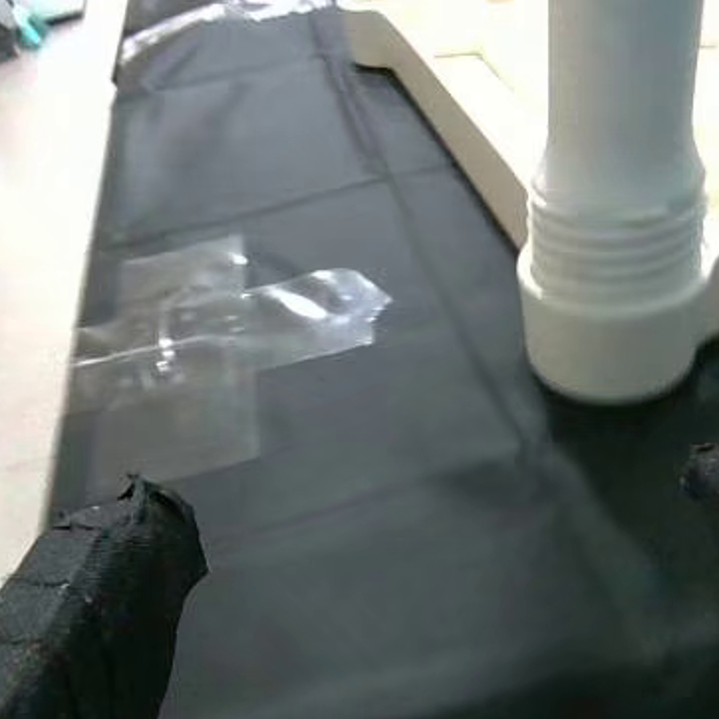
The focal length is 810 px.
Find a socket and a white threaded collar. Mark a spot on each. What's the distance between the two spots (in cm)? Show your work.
Socket: pixel (606, 334), depth ≈ 23.0 cm
White threaded collar: pixel (606, 233), depth ≈ 21.8 cm
Offset across the image ≈ 2.6 cm
Depth offset = 23.0 − 21.8 = 1.2 cm
Straight-line distance = √(offset across the image² + depth offset²) = √(2.6² + 1.2²) = 2.9 cm
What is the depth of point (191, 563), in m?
0.101
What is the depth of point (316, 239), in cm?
35.5
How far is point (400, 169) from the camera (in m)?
0.390
